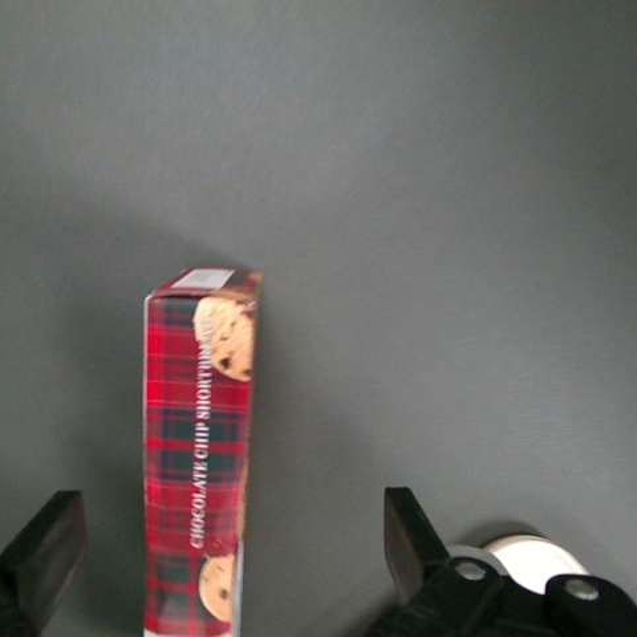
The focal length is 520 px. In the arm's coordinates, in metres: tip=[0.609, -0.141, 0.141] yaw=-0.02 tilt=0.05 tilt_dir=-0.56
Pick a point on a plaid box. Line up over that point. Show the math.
Plaid box: at (199, 450)
Where the gripper would land: (231, 441)
Offset right in the picture ≈ -0.012 m
Offset up in the picture ≈ -0.002 m
Picture right, in the arm's axes = (cos(yaw), sin(yaw)) = (cos(-0.02), sin(-0.02)) = (1.000, -0.020)
Picture up, in the arm's axes = (-sin(yaw), cos(yaw)) = (0.020, 1.000)
Move = offset right × picture right + offset up × picture up = -0.012 × (1.000, -0.020) + (-0.002) × (0.020, 1.000) = (-0.012, -0.002) m
Target = tip + move = (0.609, -0.141) + (-0.012, -0.002) = (0.597, -0.143) m
Length of the move = √((-0.012)² + (-0.002)²) = 0.012 m
Lined up to begin with (within 0.02 m)? 0.012 < 0.02, so yes
